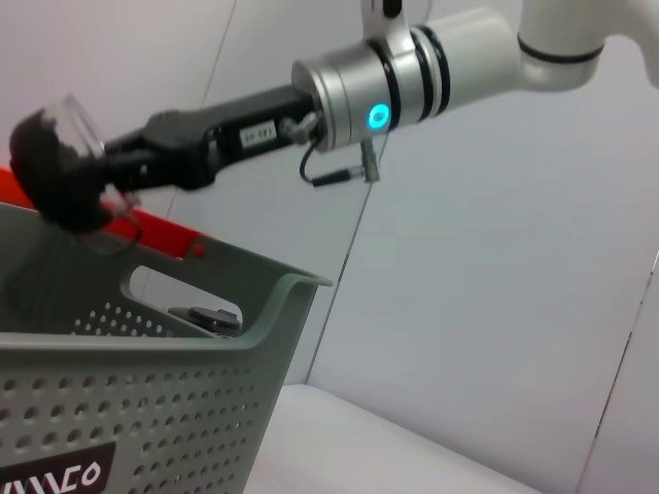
1. Which is further into the scene, the point at column 36, row 424 or the point at column 463, row 164?
point at column 463, row 164
2. Which is at a greater distance from the camera, the point at column 456, row 337 or the point at column 143, row 263?
point at column 456, row 337
3. please estimate depth for the point at column 498, row 289
[millimetres] Leave out the unit.
839
